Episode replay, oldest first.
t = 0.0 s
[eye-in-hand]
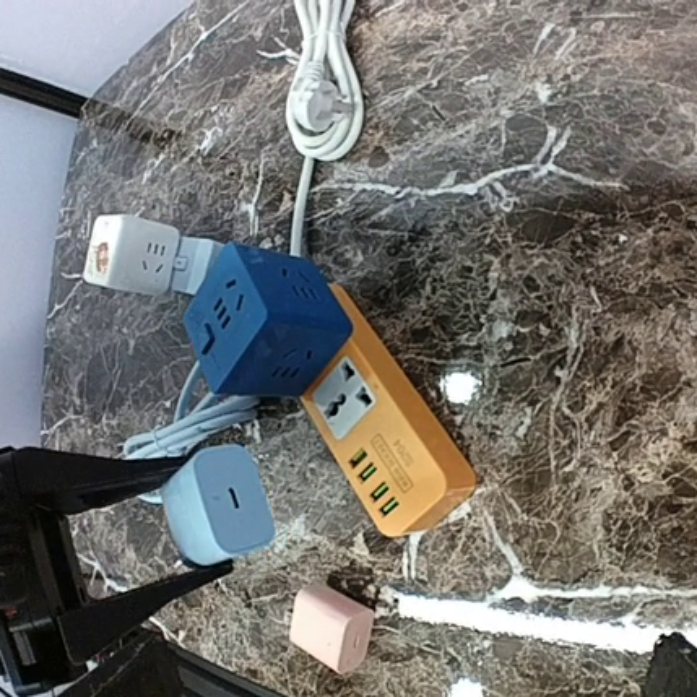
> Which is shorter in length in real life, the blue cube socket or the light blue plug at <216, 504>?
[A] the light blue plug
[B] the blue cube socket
A
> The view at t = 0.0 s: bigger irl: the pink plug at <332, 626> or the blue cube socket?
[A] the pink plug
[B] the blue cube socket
B
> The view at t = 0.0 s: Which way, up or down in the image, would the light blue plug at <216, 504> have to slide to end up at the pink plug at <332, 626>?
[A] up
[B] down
B
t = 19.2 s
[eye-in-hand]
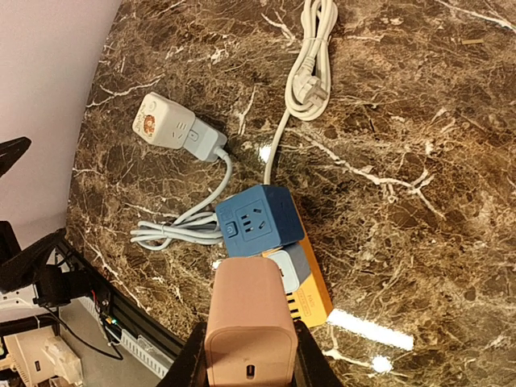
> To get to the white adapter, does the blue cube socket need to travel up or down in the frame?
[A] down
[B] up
B
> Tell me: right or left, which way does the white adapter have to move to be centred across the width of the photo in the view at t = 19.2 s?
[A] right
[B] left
A
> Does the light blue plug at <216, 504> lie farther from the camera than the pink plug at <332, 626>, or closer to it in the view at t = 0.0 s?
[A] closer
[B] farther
A
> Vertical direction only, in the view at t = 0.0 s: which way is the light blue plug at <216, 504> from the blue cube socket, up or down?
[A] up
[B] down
B
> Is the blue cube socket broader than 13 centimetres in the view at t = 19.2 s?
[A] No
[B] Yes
A
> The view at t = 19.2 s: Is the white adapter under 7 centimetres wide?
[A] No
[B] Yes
B
